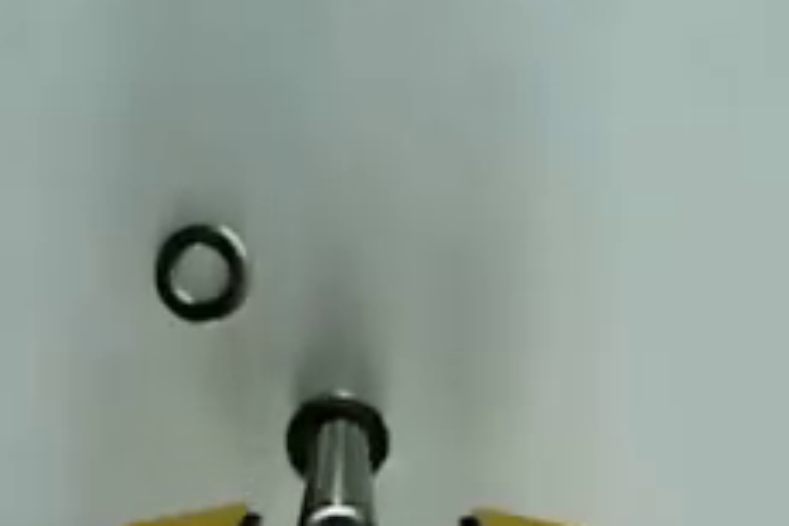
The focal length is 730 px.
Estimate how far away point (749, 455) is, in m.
0.131
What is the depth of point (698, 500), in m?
0.131
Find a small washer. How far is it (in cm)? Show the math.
Position in the image: (220, 298)
Edges: (201, 227), (201, 322)
Size in the image = 322 - 227 = 95 px
Real size ≈ 1.9 cm
Depth = focal length × real size / size in the image = 730 × 1.9 / 95 = 14.6 cm
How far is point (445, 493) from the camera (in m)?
0.133
